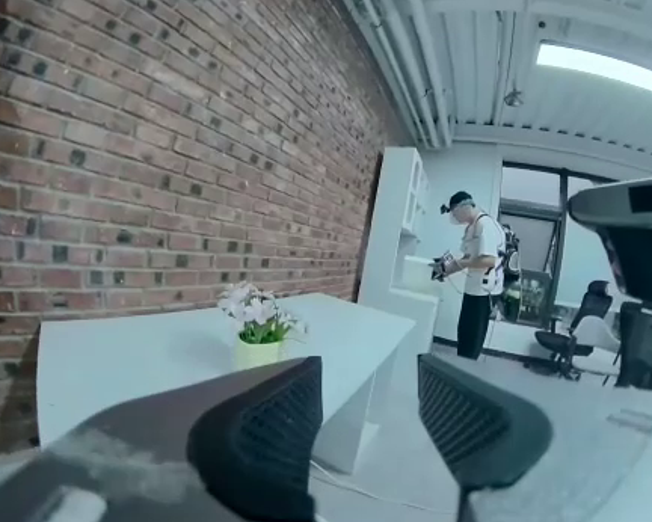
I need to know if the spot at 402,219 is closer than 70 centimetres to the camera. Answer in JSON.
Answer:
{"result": false}
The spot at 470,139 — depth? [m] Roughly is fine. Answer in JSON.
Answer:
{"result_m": 2.17}
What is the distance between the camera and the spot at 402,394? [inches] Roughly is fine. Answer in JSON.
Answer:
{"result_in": 57}
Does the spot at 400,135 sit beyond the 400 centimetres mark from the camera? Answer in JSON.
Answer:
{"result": false}
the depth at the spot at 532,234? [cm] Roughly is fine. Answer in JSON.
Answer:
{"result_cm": 210}
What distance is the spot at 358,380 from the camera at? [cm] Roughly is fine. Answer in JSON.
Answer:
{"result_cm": 52}
